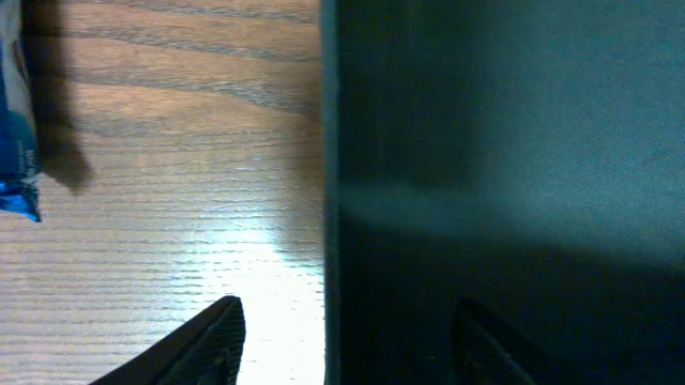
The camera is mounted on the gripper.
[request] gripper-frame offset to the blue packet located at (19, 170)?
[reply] left: 4.2 in, then up: 1.1 in, then forward: 1.4 in
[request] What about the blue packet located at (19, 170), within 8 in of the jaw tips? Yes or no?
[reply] yes
